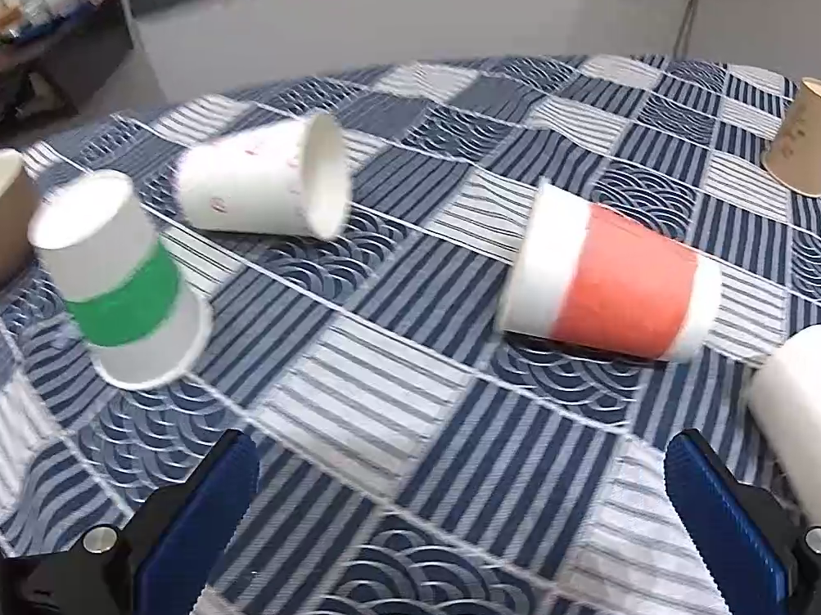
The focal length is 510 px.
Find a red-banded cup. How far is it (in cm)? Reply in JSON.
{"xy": [612, 276], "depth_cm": 19.9}
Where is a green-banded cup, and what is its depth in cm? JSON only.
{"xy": [125, 285], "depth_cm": 18.3}
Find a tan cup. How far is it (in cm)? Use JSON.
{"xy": [809, 137], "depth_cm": 32.2}
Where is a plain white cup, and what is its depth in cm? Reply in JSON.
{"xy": [264, 182], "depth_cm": 24.4}
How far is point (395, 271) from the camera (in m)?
0.275
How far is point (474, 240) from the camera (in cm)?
29.2
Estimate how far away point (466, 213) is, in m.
0.309
